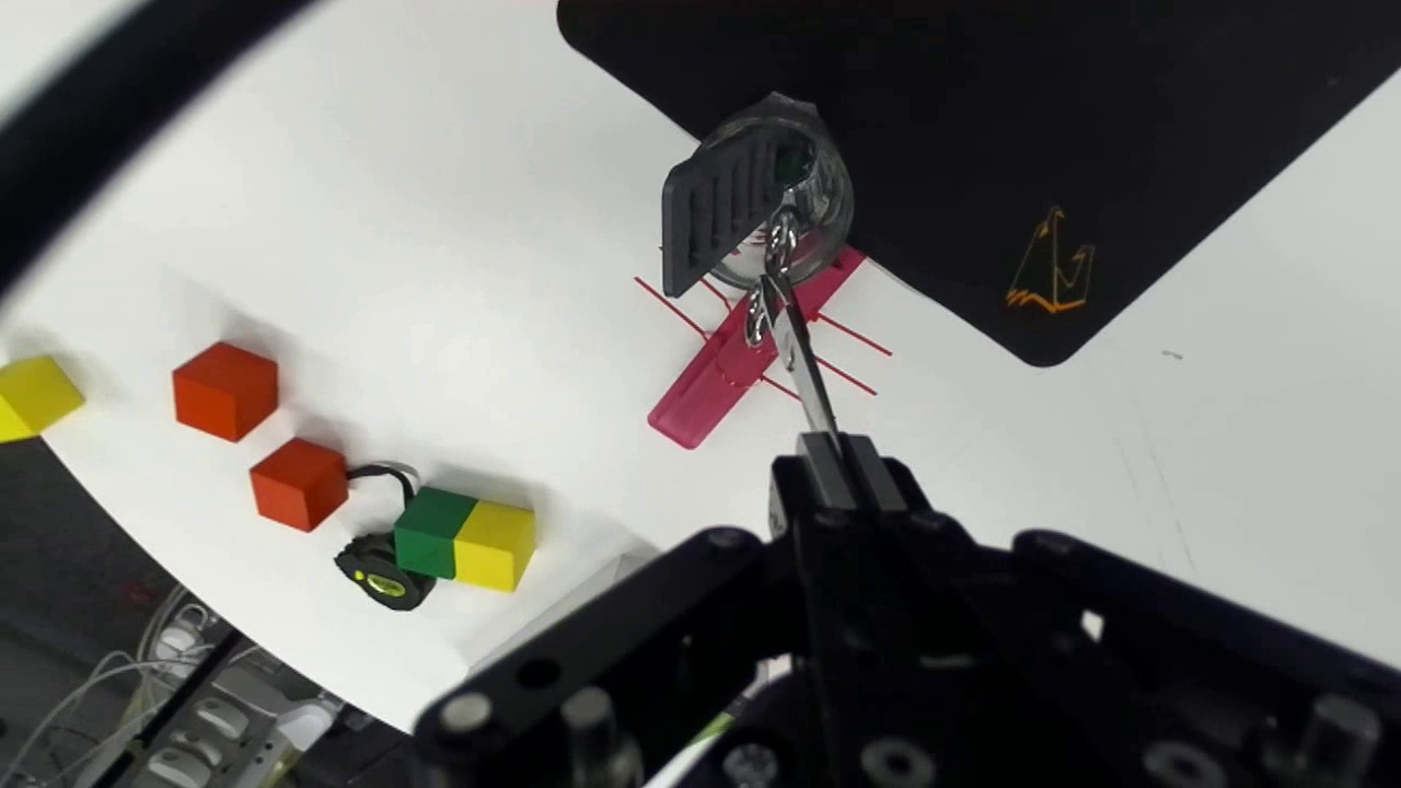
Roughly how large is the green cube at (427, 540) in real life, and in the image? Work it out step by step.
Real size ≈ 6.8 cm
Endpoints: (418, 573), (442, 490)
Apparent size = sqrt((442 - 418)^2 + (573 - 490)^2) = 86 px
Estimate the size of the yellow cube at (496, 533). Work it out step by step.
Real size ≈ 6.5 cm
Endpoints: (484, 585), (503, 504)
Apparent size = sqrt((503 - 484)^2 + (585 - 504)^2) = 83 px
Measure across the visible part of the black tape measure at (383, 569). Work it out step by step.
Real size ≈ 7.9 cm
Endpoints: (354, 540), (418, 604)
Apparent size = sqrt((418 - 354)^2 + (604 - 540)^2) = 91 px
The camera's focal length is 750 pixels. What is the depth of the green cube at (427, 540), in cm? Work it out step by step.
Depth = focal length * real size / apparent size = 750 * 6.8 / 86 = 59.3 cm
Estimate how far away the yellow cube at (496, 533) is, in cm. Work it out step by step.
Depth = focal length * real size / apparent size = 750 * 6.5 / 83 = 58.7 cm
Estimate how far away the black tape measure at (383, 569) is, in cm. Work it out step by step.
Depth = focal length * real size / apparent size = 750 * 7.9 / 91 = 65.1 cm
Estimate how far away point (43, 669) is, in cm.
224.9
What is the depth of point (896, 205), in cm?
43.8
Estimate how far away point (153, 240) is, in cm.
54.1
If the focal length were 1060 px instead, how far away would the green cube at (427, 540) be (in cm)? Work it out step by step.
Depth = focal length * real size / apparent size = 1060 * 6.8 / 86 = 83.8 cm
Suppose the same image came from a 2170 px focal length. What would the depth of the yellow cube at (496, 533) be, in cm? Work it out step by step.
Depth = focal length * real size / apparent size = 2170 * 6.5 / 83 = 169.9 cm
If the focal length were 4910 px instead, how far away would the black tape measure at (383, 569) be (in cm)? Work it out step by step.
Depth = focal length * real size / apparent size = 4910 * 7.9 / 91 = 426.3 cm
